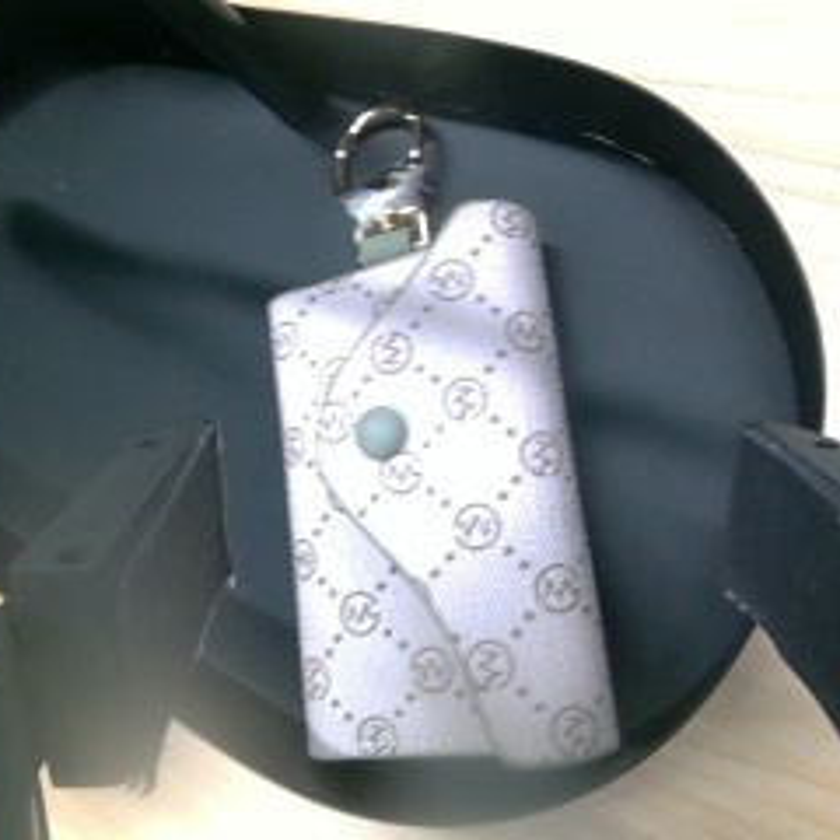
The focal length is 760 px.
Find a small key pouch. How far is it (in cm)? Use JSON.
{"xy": [439, 488], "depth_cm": 14.2}
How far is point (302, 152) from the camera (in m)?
0.199
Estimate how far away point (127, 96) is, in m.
0.229
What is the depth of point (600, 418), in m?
0.158
